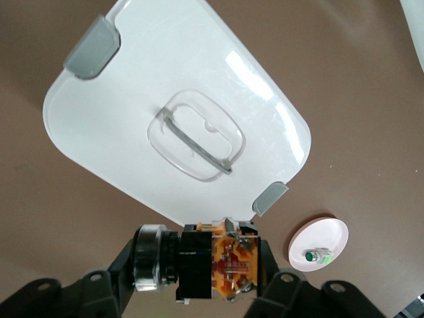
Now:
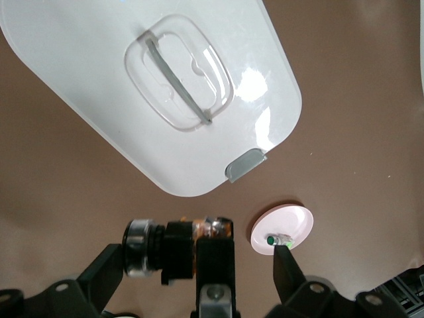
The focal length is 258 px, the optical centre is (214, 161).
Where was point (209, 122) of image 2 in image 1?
[229, 170]
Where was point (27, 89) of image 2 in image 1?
[66, 166]
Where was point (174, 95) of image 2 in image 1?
[194, 154]
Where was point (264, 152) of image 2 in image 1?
[284, 182]
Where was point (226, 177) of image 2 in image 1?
[254, 212]
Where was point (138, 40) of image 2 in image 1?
[156, 117]
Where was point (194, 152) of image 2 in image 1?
[221, 196]
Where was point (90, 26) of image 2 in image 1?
[116, 116]
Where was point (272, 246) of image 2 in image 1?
[312, 261]
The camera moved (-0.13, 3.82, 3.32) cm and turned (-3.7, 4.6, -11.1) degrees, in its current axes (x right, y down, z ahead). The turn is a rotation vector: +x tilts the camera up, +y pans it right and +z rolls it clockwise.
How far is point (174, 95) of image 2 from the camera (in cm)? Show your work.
Same point in image 1: (194, 154)
Lens distortion: small
With the camera's turn undone = (194, 154) rotated by (3.7, -4.6, 11.1) degrees = (176, 131)
Disparity in y = 131 - 95 = 36 px
Pixels from centre = 131 - 161 = -30 px
Depth = (focal length * move down - pixels from centre * move ahead) / disparity = (258 * 3.82 - (-30) * 3.32) / 36 = (985.56 - (-99.6)) / 36 = 1085.16 / 36 = 30.1 cm
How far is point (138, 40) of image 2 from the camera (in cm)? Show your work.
Same point in image 1: (156, 117)
Lens distortion: small
With the camera's turn undone = (156, 117) rotated by (3.7, -4.6, 11.1) degrees = (145, 86)
Disparity in y = 86 - 40 = 46 px
Pixels from centre = 86 - 161 = -75 px
Depth = (focal length * move down - pixels from centre * move ahead) / disparity = (258 * 3.82 - (-75) * 3.32) / 46 = (985.56 - (-249)) / 46 = 1234.56 / 46 = 26.8 cm
